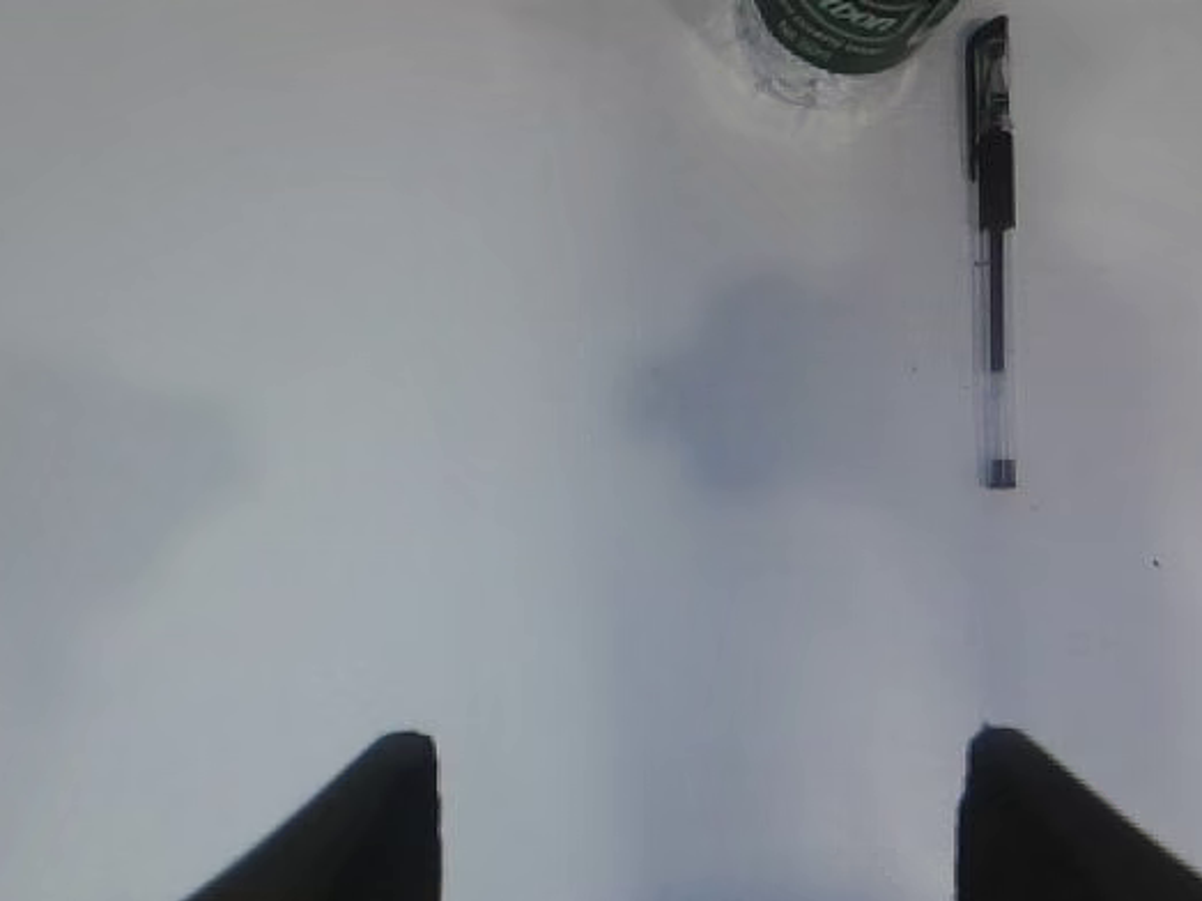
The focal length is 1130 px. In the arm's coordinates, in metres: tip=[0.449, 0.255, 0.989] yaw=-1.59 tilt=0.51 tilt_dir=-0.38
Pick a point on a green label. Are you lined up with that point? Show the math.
Green label: pixel (846, 35)
Going straight down, the gripper lands at: (548, 697)
Offset right in the image ≈ 0.073 m
Offset up in the image ≈ 0.181 m
Image right, in the arm's axes = (cos(yaw), sin(yaw)) = (cos(-1.59), sin(-1.59)) = (-0.019, -1.000)
Image up, in the arm's axes = (-sin(yaw), cos(yaw)) = (1.000, -0.019)
Move = offset right × image right + offset up × image up = 0.073 × (-0.019, -1.000) + 0.181 × (1.000, -0.019) = (0.180, -0.076) m
New position = tip + move = (0.449, 0.255) + (0.180, -0.076) = (0.629, 0.179) m
Distance to move = √(0.180² + (-0.076)²) = 0.195 m
Lined up (within 0.02 m)? 0.195 ≥ 0.02, so no
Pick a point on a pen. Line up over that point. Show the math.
Pen: pixel (989, 109)
Going straight down, the gripper lands at: (548, 697)
Offset right in the image ≈ 0.135 m
Offset up in the image ≈ 0.188 m
Image right, in the arm's axes = (cos(yaw), sin(yaw)) = (cos(-1.59), sin(-1.59)) = (-0.019, -1.000)
Image up, in the arm's axes = (-sin(yaw), cos(yaw)) = (1.000, -0.019)
Move = offset right × image right + offset up × image up = 0.135 × (-0.019, -1.000) + 0.188 × (1.000, -0.019) = (0.185, -0.139) m
New position = tip + move = (0.449, 0.255) + (0.185, -0.139) = (0.634, 0.116) m
Distance to move = √(0.185² + (-0.139)²) = 0.231 m
Lined up already (within 0.02 m)? 0.231 ≥ 0.02, so no
